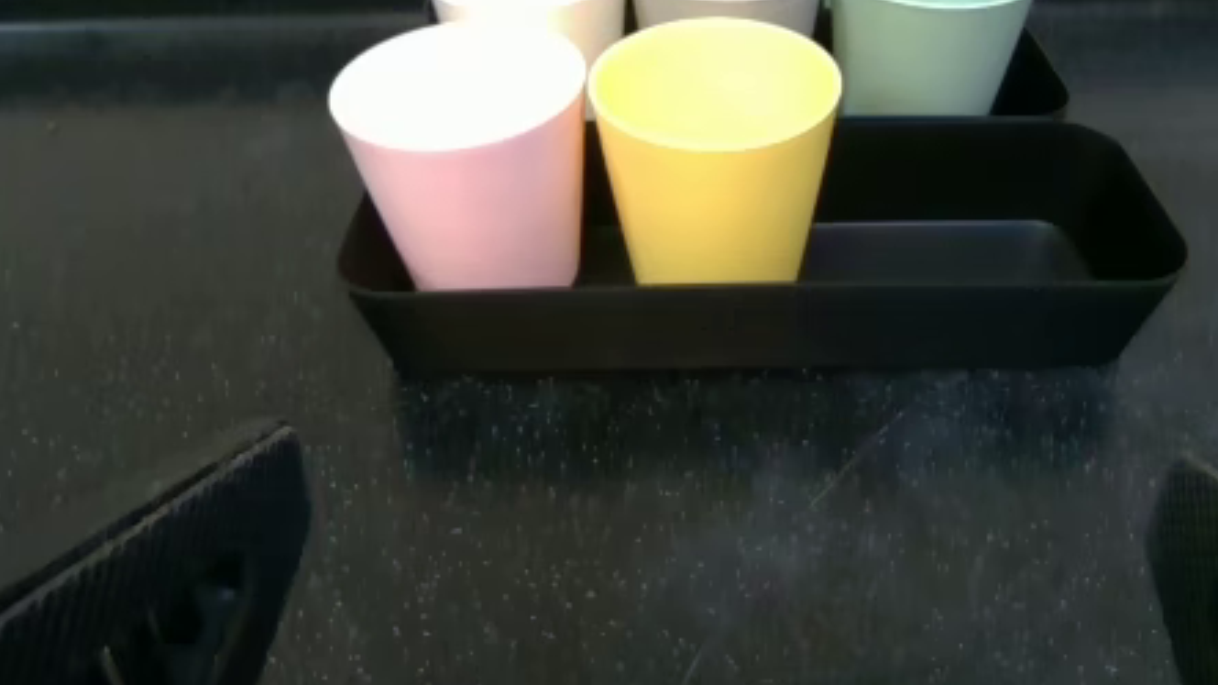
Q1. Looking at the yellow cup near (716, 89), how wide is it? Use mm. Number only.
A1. 64

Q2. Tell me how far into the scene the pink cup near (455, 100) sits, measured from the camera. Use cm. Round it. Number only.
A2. 29

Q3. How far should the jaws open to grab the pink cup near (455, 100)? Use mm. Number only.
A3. 65

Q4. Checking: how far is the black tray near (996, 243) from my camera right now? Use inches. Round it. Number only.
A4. 13

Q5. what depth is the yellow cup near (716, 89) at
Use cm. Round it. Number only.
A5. 30

